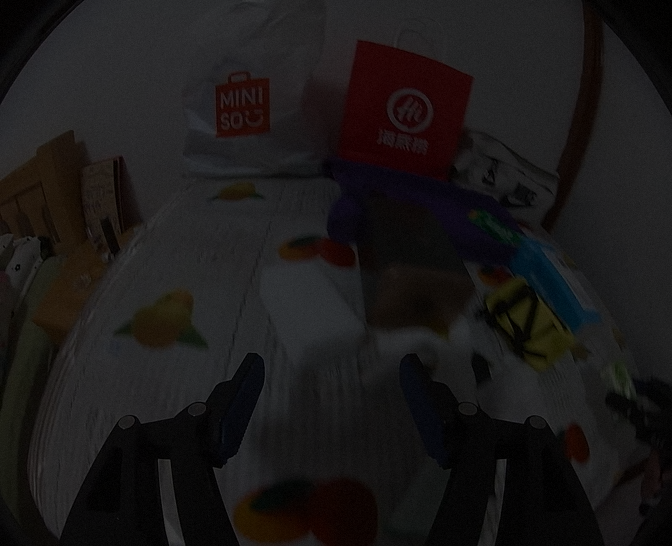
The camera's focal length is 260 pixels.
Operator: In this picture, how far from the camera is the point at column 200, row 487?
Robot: That's 4.3 cm.
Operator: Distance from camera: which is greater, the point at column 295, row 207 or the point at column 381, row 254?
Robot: The farther one is the point at column 295, row 207.
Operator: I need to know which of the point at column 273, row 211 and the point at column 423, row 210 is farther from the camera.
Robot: The point at column 273, row 211 lies farther out.
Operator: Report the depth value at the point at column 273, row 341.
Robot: That's 18.6 cm.
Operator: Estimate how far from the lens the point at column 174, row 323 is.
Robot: Somewhere near 17.9 cm.
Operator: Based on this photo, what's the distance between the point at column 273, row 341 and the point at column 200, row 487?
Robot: About 14.4 cm.
